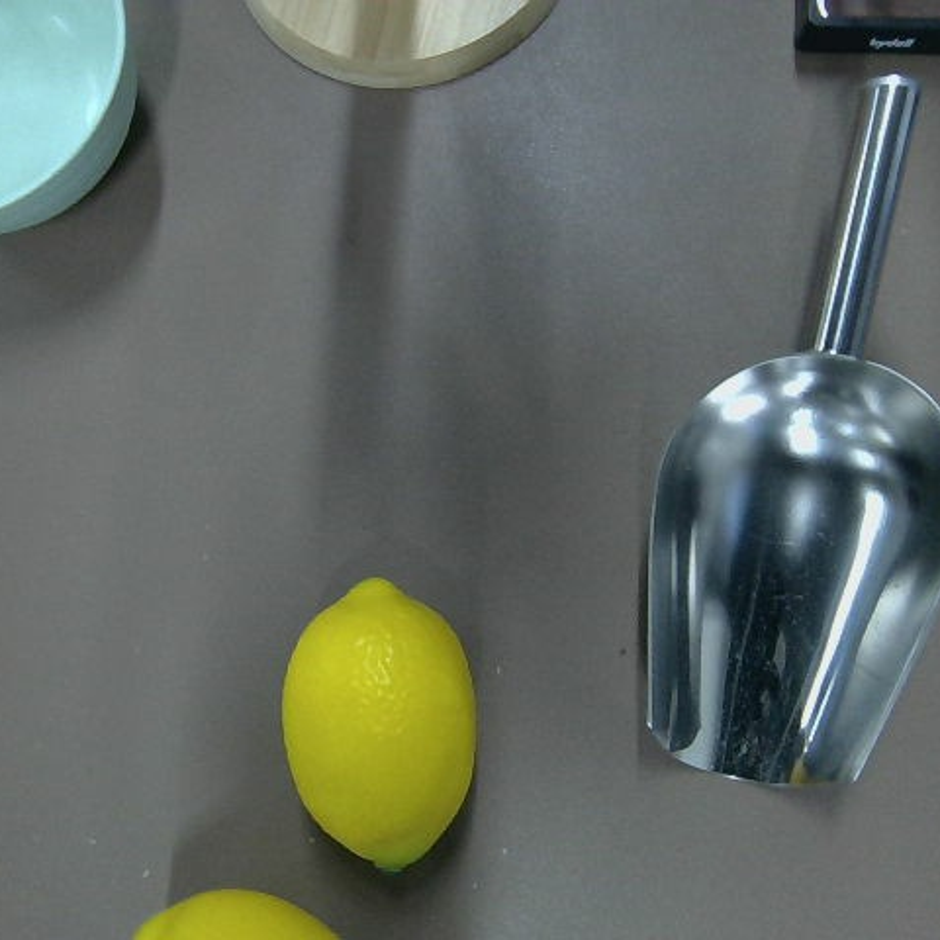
In standard pixel coordinates, does the metal scoop at (813, 494) have a smaller x-coordinate than the smooth yellow lemon at (378, 704)? -> no
Drawing a vertical line through the smooth yellow lemon at (378, 704), how many of the metal scoop at (813, 494) and the smooth yellow lemon at (378, 704) lie strictly to its left in the picture: one or none? -> none
Calling sorted(objects, key=lambda o: o.y) on pixel coordinates with y pointing down, which is first, the metal scoop at (813, 494) or the smooth yellow lemon at (378, 704)? -> the metal scoop
